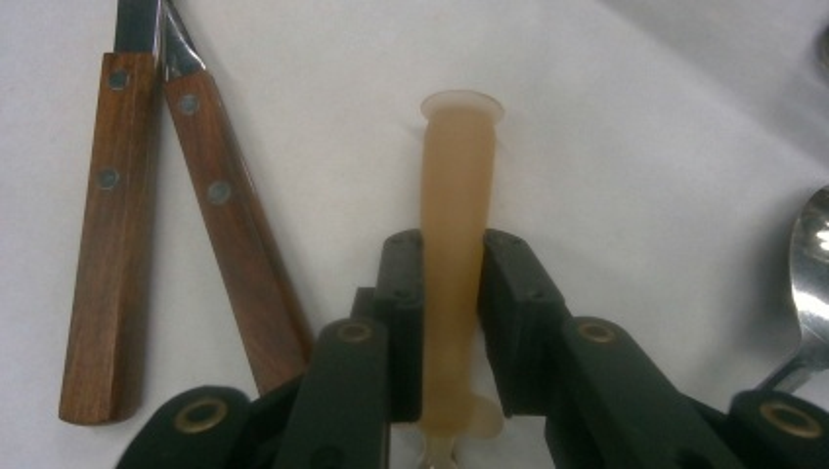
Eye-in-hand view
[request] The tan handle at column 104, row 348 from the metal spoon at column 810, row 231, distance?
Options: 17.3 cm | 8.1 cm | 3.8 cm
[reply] 17.3 cm
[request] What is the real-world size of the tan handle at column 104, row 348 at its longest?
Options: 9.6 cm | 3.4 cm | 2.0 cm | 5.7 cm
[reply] 9.6 cm
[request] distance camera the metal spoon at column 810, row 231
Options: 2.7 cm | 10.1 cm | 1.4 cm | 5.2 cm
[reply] 10.1 cm
